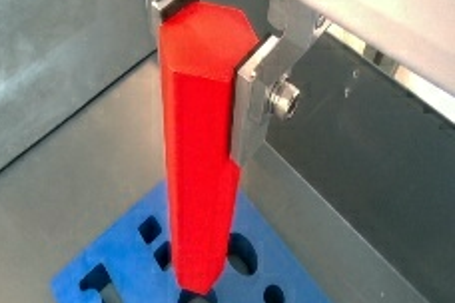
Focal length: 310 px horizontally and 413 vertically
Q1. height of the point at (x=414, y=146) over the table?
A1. Its height is 128 mm.

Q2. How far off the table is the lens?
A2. The camera is at 390 mm.

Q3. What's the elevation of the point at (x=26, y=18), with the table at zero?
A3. Its height is 98 mm.

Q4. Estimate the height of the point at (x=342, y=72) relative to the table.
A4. It's 144 mm up.

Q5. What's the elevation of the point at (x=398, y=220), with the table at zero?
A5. It's 53 mm up.

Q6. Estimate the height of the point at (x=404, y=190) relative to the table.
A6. It's 86 mm up.

